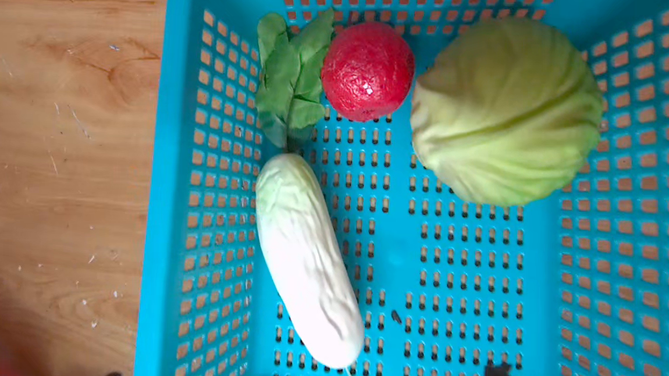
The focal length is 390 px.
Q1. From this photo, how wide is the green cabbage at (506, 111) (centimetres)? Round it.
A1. Approximately 9 centimetres.

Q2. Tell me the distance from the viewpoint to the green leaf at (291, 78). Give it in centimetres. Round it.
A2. Approximately 26 centimetres.

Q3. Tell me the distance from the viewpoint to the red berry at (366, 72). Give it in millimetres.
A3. Approximately 236 millimetres.

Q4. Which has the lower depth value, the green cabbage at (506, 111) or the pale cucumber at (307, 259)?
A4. The green cabbage.

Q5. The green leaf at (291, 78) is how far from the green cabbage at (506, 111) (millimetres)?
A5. Approximately 133 millimetres.

